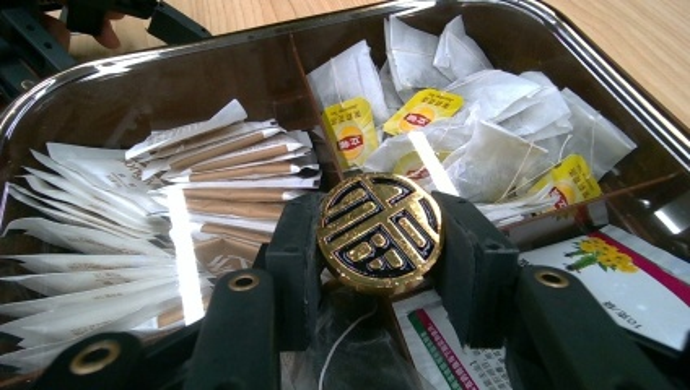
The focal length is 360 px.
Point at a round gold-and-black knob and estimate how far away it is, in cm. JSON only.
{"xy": [378, 233], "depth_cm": 8.1}
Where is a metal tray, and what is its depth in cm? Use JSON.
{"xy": [100, 69], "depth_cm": 15.4}
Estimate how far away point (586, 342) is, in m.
0.05
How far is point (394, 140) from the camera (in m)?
0.14
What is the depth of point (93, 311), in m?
0.11
